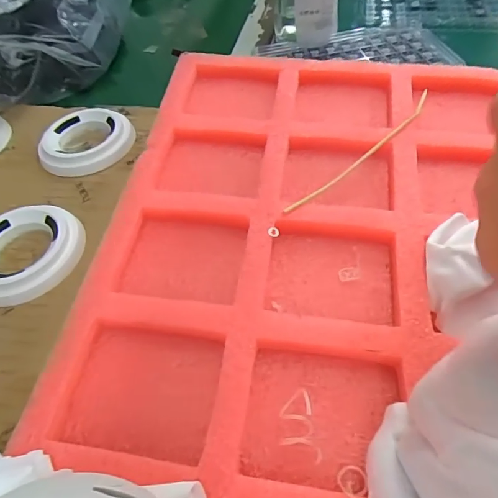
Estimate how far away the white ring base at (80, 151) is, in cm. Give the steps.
Edges: (38, 157), (134, 128)
Real size ~ 7.6 cm
Apparent size = sqrt((134 - 38)**2 + (157 - 128)**2) = 100 px
Focal length ~ 390 px
Depth = focal length * real size / apparent size = 390 * 7.6 / 100 = 29.6 cm
